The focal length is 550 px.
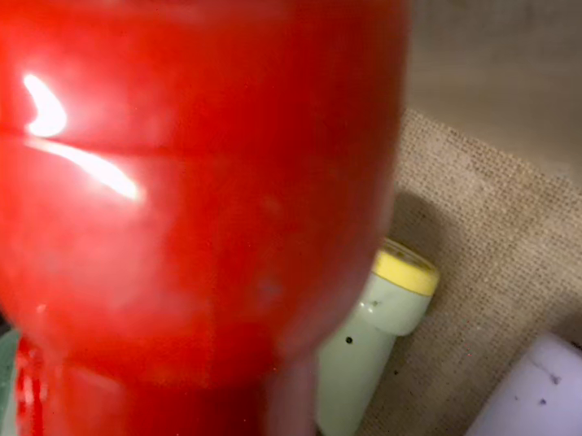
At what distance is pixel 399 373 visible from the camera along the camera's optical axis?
305 mm

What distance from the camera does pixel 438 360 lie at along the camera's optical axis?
29.8 cm

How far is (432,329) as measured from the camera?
0.982ft

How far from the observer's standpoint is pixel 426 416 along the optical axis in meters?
0.300

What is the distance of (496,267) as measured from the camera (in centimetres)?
28.8

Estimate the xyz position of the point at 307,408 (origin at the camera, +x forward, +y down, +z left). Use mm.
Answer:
(69, 20, -1)

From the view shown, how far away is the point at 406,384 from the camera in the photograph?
304 mm

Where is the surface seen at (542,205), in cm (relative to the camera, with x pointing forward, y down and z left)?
(28.0, -0.8, -11.0)

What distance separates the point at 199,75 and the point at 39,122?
0.016m

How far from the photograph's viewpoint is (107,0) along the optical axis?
0.145ft

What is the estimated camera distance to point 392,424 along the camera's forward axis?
1.003ft

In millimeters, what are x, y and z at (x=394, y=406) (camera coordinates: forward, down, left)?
(306, 85, -47)

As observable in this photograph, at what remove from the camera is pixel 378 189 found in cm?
6.1

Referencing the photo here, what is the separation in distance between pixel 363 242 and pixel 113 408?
3.1 centimetres
